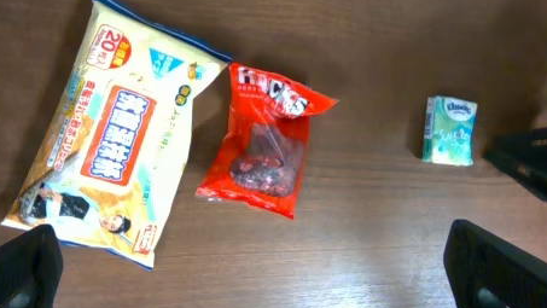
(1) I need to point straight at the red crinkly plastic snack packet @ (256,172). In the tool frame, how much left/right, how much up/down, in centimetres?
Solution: Move 0.1 cm to the right and 14.1 cm down.
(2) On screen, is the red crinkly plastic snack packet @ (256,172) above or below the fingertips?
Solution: In the image, the red crinkly plastic snack packet @ (256,172) is above the fingertips.
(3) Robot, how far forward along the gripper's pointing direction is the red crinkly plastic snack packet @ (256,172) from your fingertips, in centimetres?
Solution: 22.7 cm along the approach axis.
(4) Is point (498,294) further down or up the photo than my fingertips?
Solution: Point (498,294) is further down in the photo.
